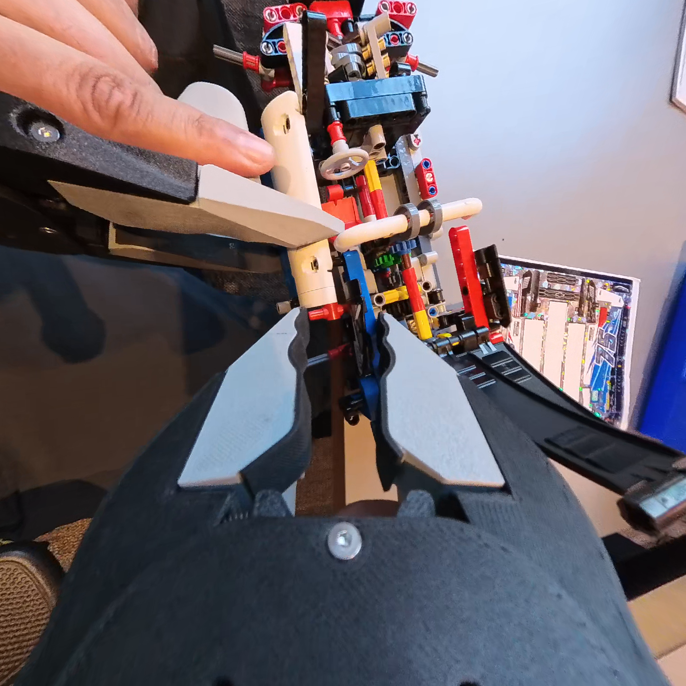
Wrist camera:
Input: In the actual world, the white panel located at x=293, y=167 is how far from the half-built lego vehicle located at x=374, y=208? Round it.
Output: 0.04 metres
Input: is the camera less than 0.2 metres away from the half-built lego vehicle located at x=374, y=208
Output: yep
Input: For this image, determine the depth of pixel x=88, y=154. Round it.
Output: 0.08 metres
